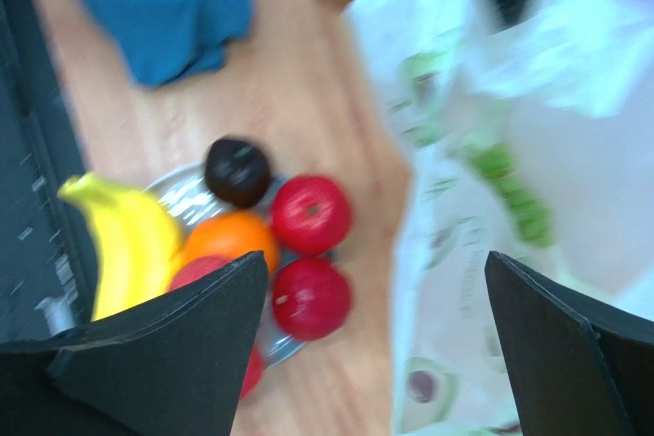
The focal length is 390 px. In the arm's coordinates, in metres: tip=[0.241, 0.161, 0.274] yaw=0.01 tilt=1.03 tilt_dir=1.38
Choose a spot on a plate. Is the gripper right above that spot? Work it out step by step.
Plate: pixel (185, 195)
Going straight down, the gripper lands at: (308, 263)
Error right in the picture ≈ -0.110 m
Error up in the picture ≈ 0.065 m
Picture right, in the arm's axes = (cos(yaw), sin(yaw)) = (cos(0.01), sin(0.01)) = (1.000, 0.010)
Picture up, in the arm's axes = (-sin(yaw), cos(yaw)) = (-0.010, 1.000)
Move = error right * picture right + error up * picture up = -0.110 * (1.000, 0.010) + 0.065 * (-0.010, 1.000) = (-0.111, 0.064) m
Target = tip + move = (0.241, 0.161) + (-0.111, 0.064) = (0.130, 0.225) m
Distance to move = sqrt((-0.111)^2 + 0.064^2) = 0.128 m
Lined up (within 0.02 m)? 0.128 >= 0.02, so no
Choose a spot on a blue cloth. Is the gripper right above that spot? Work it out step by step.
Blue cloth: pixel (172, 34)
Going straight down, the gripper lands at: (308, 263)
Error right in the picture ≈ -0.125 m
Error up in the picture ≈ 0.212 m
Picture right, in the arm's axes = (cos(yaw), sin(yaw)) = (cos(0.01), sin(0.01)) = (1.000, 0.010)
Picture up, in the arm's axes = (-sin(yaw), cos(yaw)) = (-0.010, 1.000)
Move = error right * picture right + error up * picture up = -0.125 * (1.000, 0.010) + 0.212 * (-0.010, 1.000) = (-0.127, 0.211) m
Target = tip + move = (0.241, 0.161) + (-0.127, 0.211) = (0.114, 0.372) m
Distance to move = sqrt((-0.127)^2 + 0.211^2) = 0.246 m
Lined up (within 0.02 m)? 0.246 >= 0.02, so no
